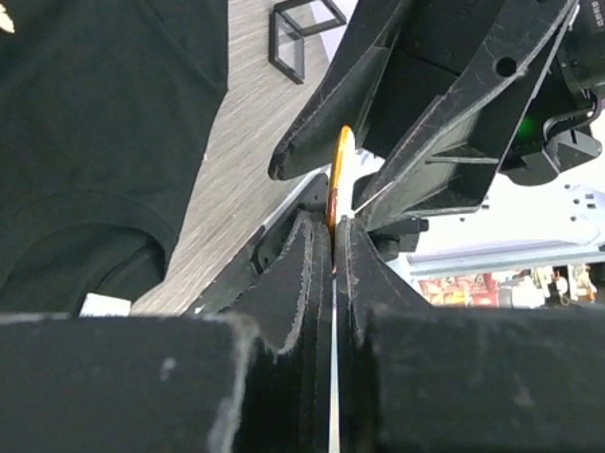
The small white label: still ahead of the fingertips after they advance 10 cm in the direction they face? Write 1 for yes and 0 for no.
0
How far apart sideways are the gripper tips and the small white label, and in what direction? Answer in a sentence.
The left/right displacement of the small white label relative to the tool tip is 15.3 cm left.
